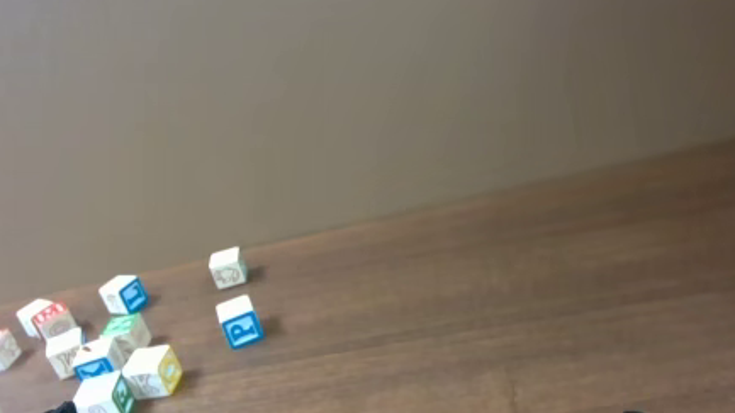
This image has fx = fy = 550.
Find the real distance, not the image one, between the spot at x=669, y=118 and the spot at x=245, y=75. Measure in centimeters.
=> Close to 45.5 centimeters.
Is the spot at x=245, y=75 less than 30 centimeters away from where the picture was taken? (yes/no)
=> No.
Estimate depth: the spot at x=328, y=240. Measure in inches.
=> Roughly 24.3 inches.
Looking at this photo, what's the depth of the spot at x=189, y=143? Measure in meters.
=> Its depth is about 0.599 meters.
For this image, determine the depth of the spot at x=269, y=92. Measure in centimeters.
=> About 58.1 centimeters from the camera.
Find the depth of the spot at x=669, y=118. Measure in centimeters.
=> Roughly 60.8 centimeters.
